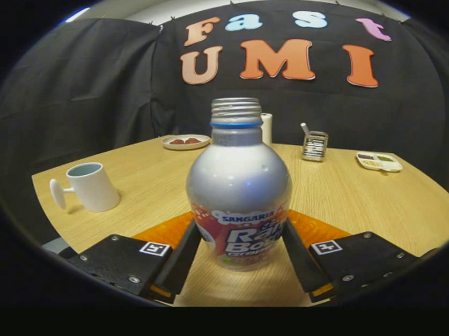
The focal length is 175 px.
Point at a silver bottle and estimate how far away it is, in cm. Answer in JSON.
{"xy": [238, 186], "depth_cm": 8.5}
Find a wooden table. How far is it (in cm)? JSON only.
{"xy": [360, 202], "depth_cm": 28.4}
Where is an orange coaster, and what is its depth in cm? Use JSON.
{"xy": [159, 233], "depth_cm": 9.8}
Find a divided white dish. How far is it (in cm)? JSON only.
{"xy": [378, 161], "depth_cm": 44.3}
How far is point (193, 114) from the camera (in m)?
1.012
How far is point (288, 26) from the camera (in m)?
0.627
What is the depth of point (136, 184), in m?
0.382
